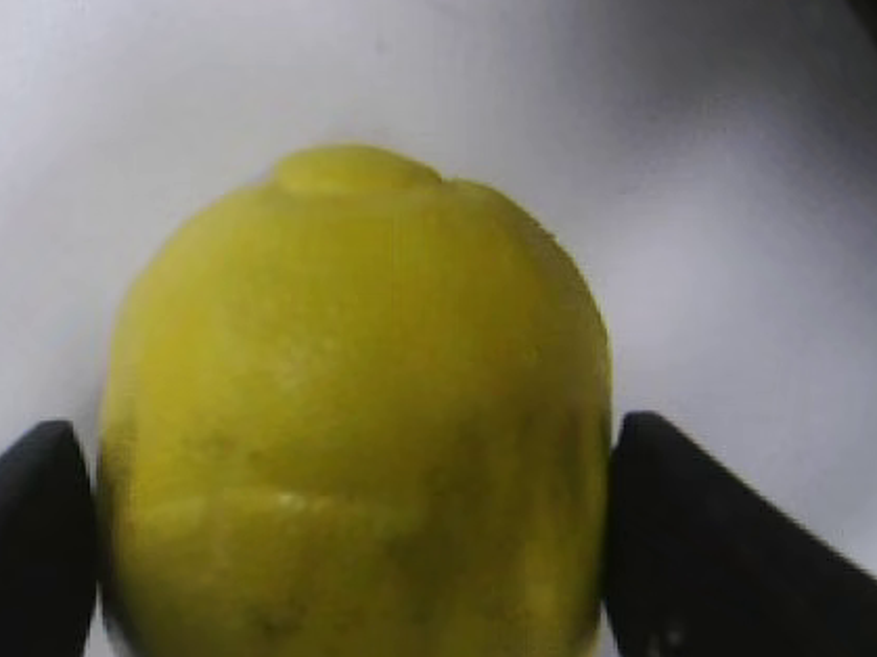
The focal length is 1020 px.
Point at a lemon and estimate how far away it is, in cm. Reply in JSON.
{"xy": [354, 402], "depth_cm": 9.6}
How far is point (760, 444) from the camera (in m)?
0.156
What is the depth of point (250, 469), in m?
0.097
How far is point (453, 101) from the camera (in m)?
0.139
